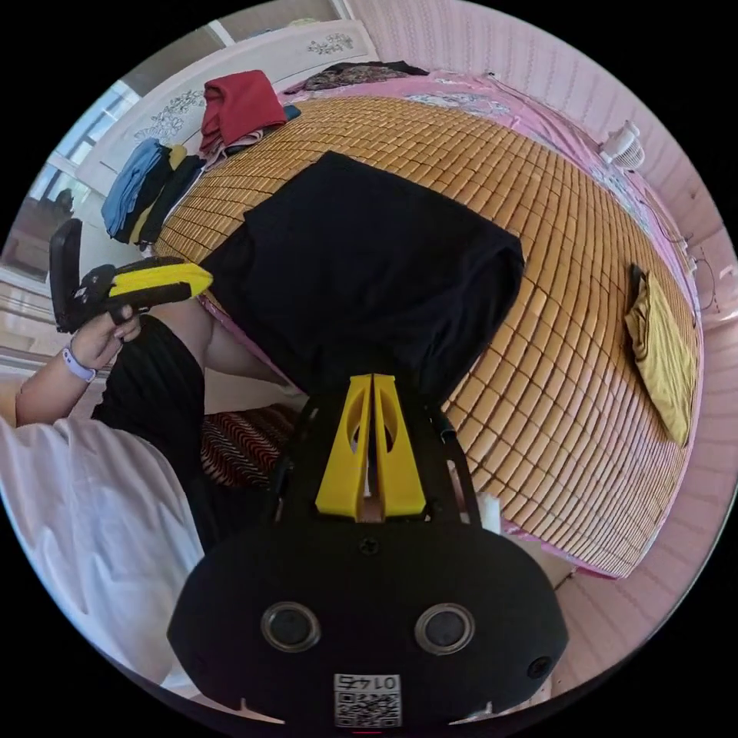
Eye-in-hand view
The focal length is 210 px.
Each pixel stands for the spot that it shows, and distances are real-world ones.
| est. distance pixel (369, 218) to pixel (329, 182) | 4.8 inches |
| pixel (247, 208) z distance from camera | 11.8 inches |
| pixel (284, 195) depth from viewpoint | 11.0 inches |
| far object pixel (309, 491) vs pixel (329, 182) | pixel (329, 182) |
| direct distance pixel (284, 195)–pixel (247, 208) | 3.5 inches |
